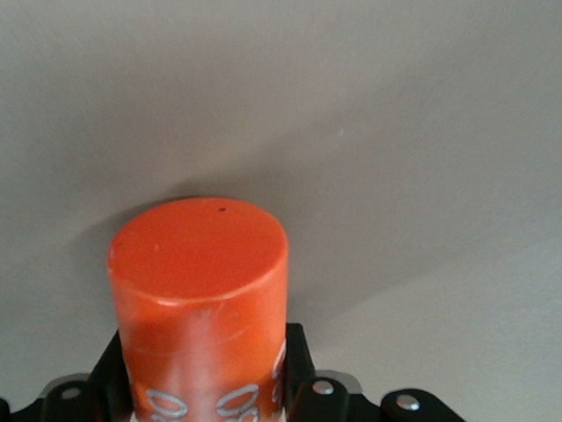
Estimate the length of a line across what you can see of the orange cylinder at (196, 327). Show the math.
Physical span ~ 4.1 cm
Edge pixels: (119, 327), (284, 327)
Span in the image = 284 - 119 = 165 px
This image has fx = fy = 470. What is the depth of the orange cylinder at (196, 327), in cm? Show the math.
Depth = focal length * physical span / span in the image = 470 * 4.1 / 165 = 11.7 cm
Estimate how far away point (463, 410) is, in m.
0.212
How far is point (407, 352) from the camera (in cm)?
18.9
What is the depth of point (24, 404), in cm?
17.0
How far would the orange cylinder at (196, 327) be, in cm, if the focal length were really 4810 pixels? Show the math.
Depth = focal length * physical span / span in the image = 4810 * 4.1 / 165 = 119.5 cm
